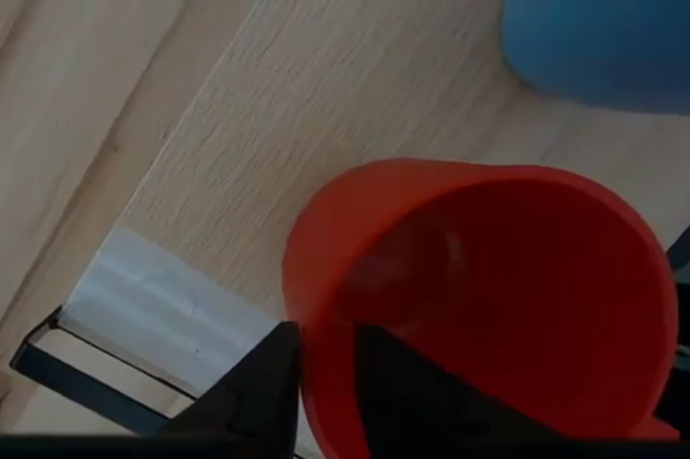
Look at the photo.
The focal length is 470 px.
For the tool tip to get to the light-blue cup at 634,55, move it 7.3 cm to the right, 6.4 cm up and 2.5 cm forward.
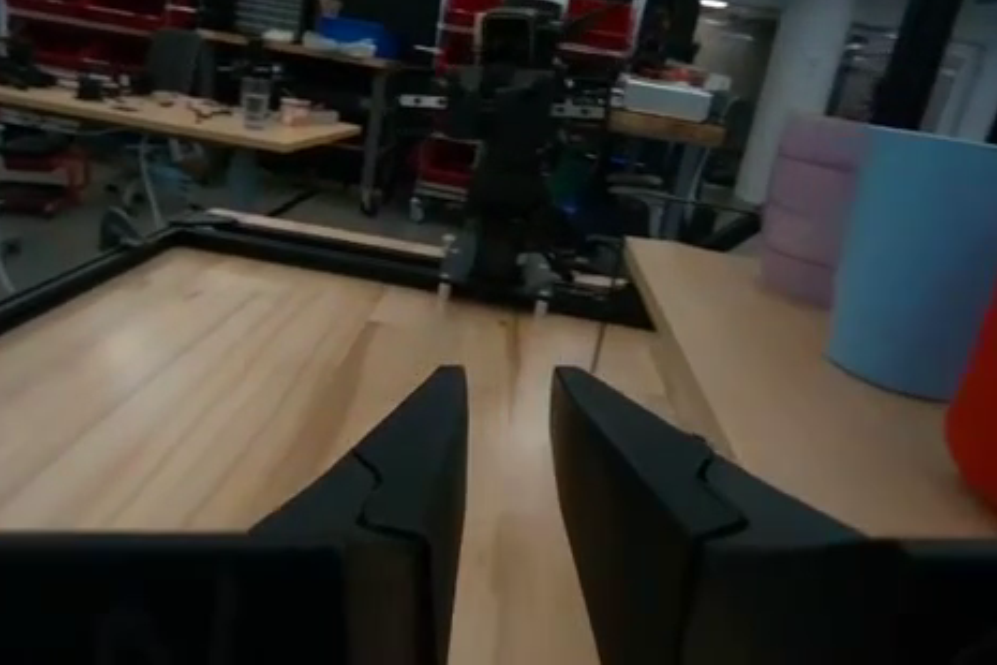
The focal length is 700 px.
For the tool tip to get to the light-blue cup at 946,189, move it 17.0 cm to the right, 0.2 cm up and 15.5 cm forward.
